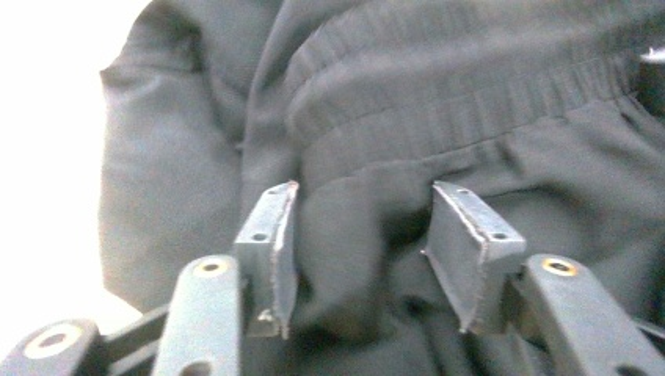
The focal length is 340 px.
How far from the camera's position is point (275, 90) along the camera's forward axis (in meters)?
0.142

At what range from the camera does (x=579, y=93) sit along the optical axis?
0.366 feet

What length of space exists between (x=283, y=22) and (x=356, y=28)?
0.042 m

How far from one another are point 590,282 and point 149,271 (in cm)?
13.3

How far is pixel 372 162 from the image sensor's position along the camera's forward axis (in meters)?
0.097

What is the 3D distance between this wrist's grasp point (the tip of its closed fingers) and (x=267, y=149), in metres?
0.052

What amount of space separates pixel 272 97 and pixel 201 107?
0.048 metres

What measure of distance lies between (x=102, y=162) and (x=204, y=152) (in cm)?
4.4

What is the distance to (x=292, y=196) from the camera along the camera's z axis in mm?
97

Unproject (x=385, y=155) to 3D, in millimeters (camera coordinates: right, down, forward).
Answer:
(15, -9, 97)

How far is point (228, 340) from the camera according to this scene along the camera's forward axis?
5.0 centimetres

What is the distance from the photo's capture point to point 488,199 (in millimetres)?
106

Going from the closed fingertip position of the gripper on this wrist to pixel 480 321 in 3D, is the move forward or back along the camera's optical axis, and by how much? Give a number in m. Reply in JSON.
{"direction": "back", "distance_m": 0.039}

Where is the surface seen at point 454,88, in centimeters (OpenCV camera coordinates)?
(3.6, -2.9, 10.0)

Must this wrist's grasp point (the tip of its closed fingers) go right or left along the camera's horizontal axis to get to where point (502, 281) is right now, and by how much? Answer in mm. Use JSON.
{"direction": "right", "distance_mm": 26}

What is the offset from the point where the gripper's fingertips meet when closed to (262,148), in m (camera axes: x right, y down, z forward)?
(-0.039, -0.025, 0.031)

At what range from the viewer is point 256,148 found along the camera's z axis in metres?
0.146

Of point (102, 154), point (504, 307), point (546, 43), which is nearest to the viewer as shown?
point (504, 307)

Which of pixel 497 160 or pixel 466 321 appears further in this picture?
pixel 497 160

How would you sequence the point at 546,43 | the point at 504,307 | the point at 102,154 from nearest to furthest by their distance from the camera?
the point at 504,307 < the point at 546,43 < the point at 102,154

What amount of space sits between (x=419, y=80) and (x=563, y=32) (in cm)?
4.8

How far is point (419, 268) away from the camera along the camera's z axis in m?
0.099

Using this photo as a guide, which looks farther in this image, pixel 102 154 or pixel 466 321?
pixel 102 154

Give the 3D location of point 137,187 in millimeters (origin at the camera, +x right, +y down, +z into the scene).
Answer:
(-82, 0, 141)

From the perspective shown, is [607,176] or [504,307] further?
[607,176]

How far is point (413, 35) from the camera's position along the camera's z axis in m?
0.099

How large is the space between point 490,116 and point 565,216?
41mm
